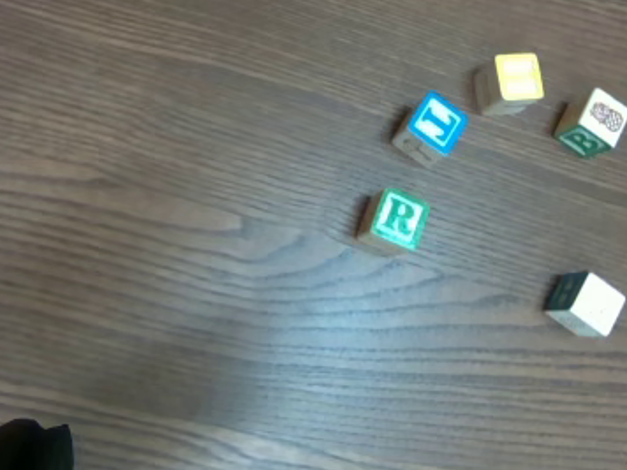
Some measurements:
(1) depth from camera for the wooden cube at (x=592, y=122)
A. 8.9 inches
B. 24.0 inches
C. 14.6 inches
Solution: C
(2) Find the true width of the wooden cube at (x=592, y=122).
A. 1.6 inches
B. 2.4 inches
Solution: A
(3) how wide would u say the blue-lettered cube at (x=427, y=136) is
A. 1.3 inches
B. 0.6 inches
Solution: A
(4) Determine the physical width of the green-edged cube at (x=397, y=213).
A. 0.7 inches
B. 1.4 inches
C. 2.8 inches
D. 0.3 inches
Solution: B
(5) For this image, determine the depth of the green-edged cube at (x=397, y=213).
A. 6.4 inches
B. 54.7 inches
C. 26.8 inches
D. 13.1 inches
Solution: D
